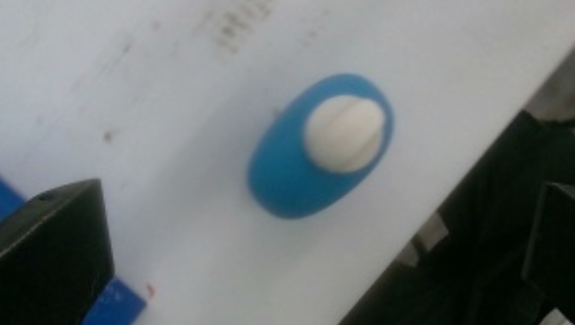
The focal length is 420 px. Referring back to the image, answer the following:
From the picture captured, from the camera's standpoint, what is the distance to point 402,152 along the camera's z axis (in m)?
0.379

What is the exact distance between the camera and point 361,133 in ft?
0.577

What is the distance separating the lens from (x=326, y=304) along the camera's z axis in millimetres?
372

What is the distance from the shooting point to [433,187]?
0.381 meters

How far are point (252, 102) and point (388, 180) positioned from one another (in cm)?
13.8

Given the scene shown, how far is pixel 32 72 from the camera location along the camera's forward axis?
1.141 ft

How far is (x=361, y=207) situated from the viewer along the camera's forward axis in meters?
0.375

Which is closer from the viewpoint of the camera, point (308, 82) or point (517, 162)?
point (308, 82)

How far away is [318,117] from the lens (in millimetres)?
181

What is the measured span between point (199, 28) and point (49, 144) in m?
0.160

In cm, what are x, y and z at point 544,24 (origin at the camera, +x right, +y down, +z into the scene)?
(23.2, -12.4, 39.1)

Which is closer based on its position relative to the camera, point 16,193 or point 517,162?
point 16,193

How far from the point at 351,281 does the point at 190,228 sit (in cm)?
15.0

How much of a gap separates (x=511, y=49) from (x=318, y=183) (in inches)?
11.38

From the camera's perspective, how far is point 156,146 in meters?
0.358

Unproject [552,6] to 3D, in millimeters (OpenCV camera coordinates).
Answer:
(238, -140, 391)

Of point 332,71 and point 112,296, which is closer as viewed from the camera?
point 112,296

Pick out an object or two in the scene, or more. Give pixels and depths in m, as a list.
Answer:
- bottle (285, 174): 0.203 m
